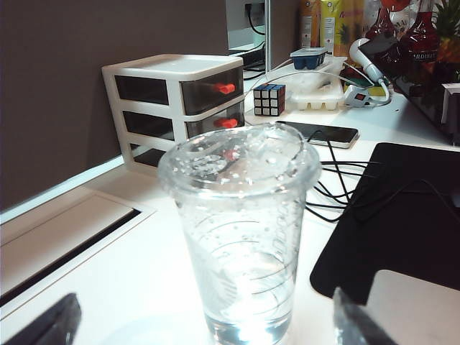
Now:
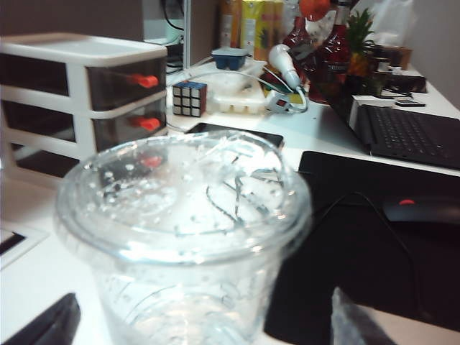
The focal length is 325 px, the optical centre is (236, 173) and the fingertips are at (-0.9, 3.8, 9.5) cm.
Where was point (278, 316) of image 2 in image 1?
[322, 273]
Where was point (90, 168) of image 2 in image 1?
[177, 149]
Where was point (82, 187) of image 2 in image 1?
[171, 160]
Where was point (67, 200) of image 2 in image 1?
[163, 167]
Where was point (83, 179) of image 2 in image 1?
[172, 155]
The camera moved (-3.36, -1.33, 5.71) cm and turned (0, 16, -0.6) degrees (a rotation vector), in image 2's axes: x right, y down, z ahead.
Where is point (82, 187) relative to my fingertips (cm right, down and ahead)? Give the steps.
Same point in image 1: (171, 160)
Lens distortion: small
With the camera's turn undone = (171, 160) rotated by (0, -16, 0.6) degrees = (68, 157)
Parallax in y = 157 - 187 = -30 px
Pixels from centre = 157 - 173 = -16 px
Depth = (focal length * move down - pixels from centre * move ahead) / parallax = (325 * (-1.33) - (-16) * 5.71) / (-30) = (-432.25 - (-91.36)) / (-30) = -340.89 / (-30) = 11.4 cm
Right of the camera = (x - centre x) * depth / focal length = (82 - 236) * 11.4 / 325 = -5.4 cm
Down from the camera = (y - centre y) * depth / focal length = (187 - 173) * 11.4 / 325 = 0.5 cm
Offset = (right, down, depth) - fingertips = (-5.4, 0.5, 11.4) - (-0.9, 3.8, 9.5) = (-4.5, -3.3, 1.9) cm
Between the fingers? no
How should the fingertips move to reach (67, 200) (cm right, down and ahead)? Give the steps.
Same point in image 1: (163, 167)
Lens distortion: small
With the camera's turn undone = (163, 167) rotated by (0, -16, 0.6) degrees = (58, 165)
Parallax in y = 165 - 200 = -35 px
Pixels from centre = 165 - 173 = -8 px
Depth = (focal length * move down - pixels from centre * move ahead) / parallax = (325 * (-1.33) - (-8) * 5.71) / (-35) = (-432.25 - (-45.68)) / (-35) = -386.57 / (-35) = 11.0 cm
Right of the camera = (x - centre x) * depth / focal length = (67 - 236) * 11.0 / 325 = -5.7 cm
Down from the camera = (y - centre y) * depth / focal length = (200 - 173) * 11.0 / 325 = 0.9 cm
Offset = (right, down, depth) - fingertips = (-5.7, 0.9, 11.0) - (-0.9, 3.8, 9.5) = (-4.8, -2.9, 1.5) cm
Between the fingers? no
